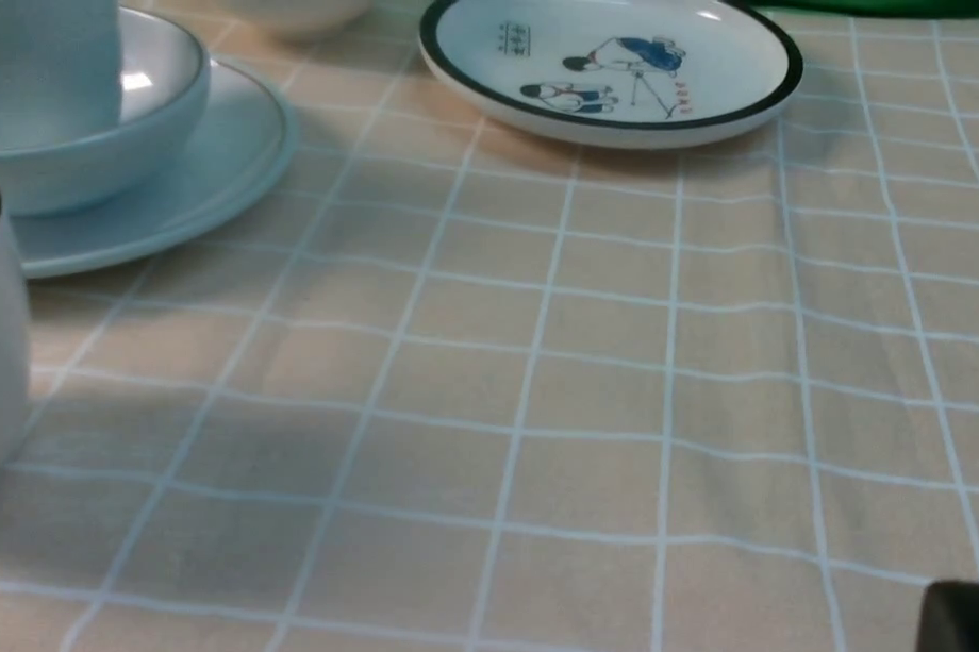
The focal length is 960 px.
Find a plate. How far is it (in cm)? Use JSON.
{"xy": [603, 72], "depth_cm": 49.3}
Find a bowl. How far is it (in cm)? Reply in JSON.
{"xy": [65, 177], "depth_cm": 32.0}
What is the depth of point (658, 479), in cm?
29.8
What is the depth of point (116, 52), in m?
0.34
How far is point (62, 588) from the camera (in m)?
0.25
